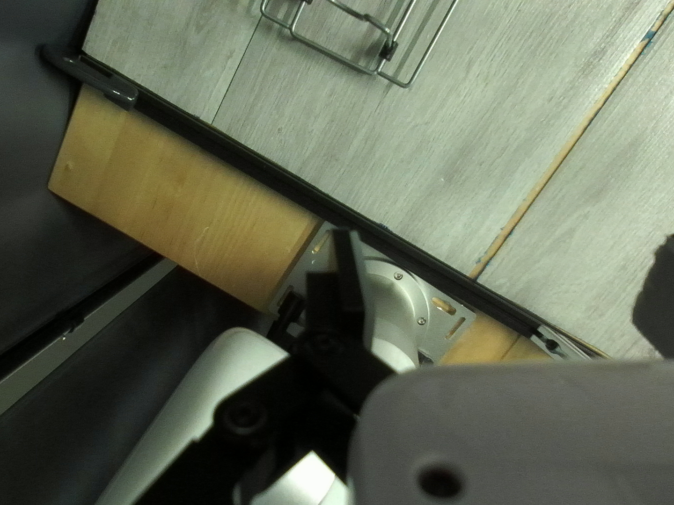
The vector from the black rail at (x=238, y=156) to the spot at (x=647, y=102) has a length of 37.5 cm.
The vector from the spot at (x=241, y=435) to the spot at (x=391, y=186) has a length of 43.9 cm.
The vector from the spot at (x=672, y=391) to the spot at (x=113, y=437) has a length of 62.2 cm.
